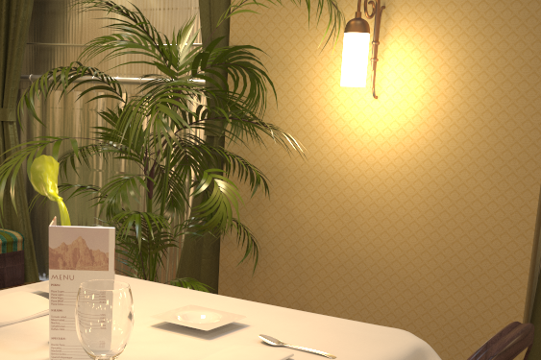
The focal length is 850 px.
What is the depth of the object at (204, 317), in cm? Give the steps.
Edges: (155, 316), (244, 317)
True size: about 19.9 cm
Size in pixels = sqrt((244 - 155)^2 + (317 - 316)^2) = 89 px
Depth = focal length * true size / size in pixels = 850 * 19.9 / 89 = 190.1 cm
